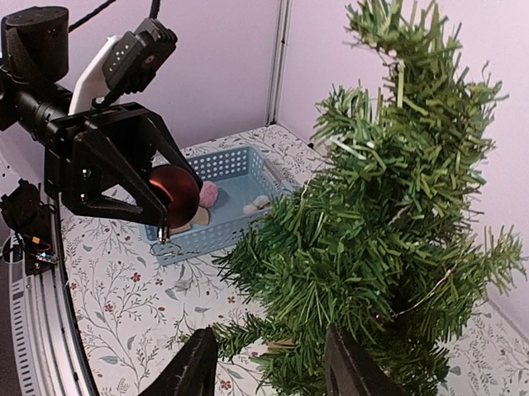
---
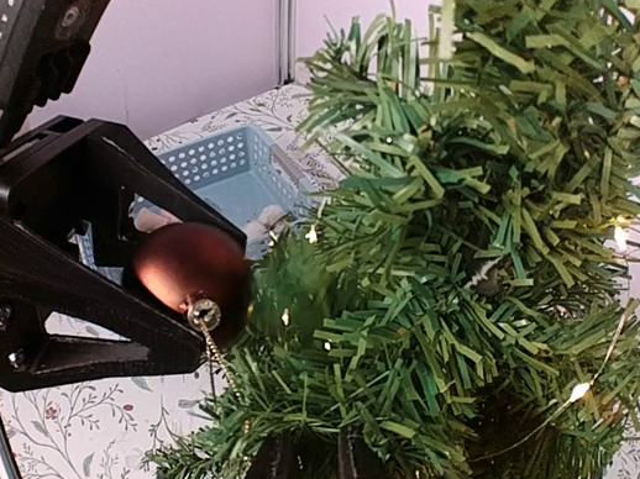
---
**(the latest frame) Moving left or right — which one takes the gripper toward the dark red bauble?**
left

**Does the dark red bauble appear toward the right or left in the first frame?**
left

